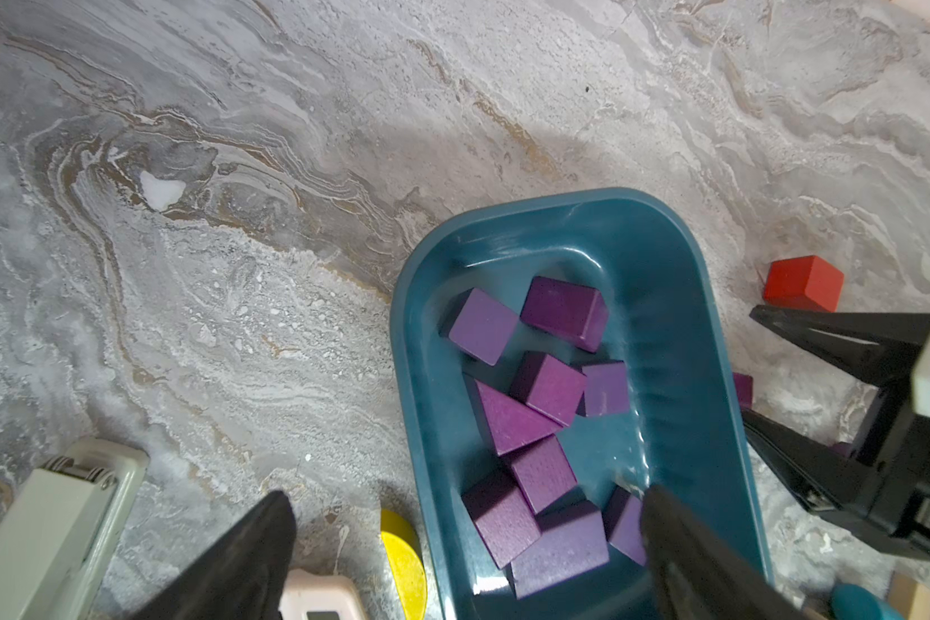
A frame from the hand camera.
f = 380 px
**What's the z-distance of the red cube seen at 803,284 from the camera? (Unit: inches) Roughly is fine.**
~10 inches.

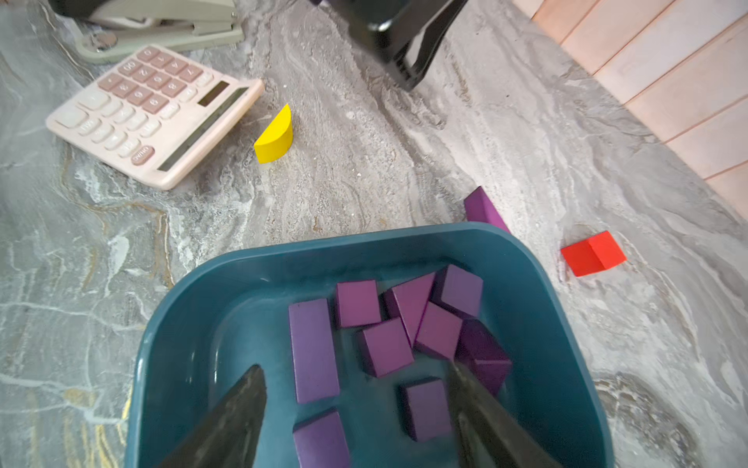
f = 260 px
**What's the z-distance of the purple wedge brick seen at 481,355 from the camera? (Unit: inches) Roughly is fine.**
~8 inches.

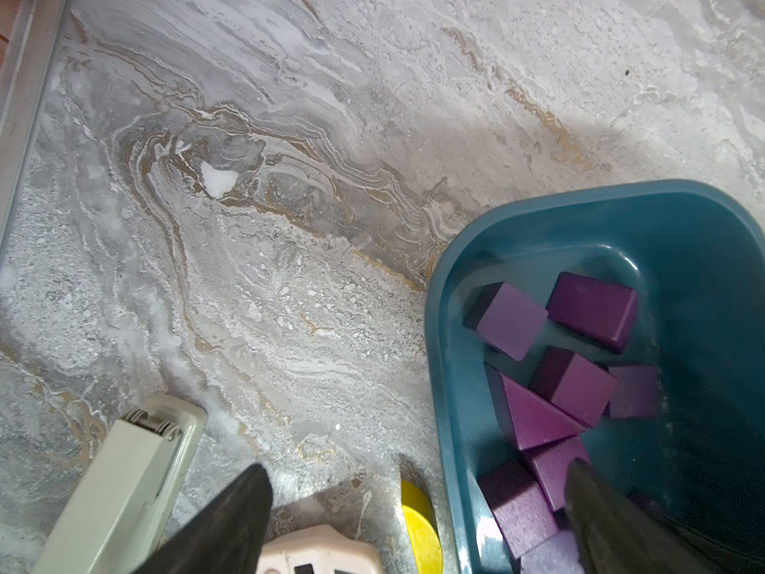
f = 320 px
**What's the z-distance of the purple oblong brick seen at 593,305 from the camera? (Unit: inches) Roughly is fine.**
~7 inches.

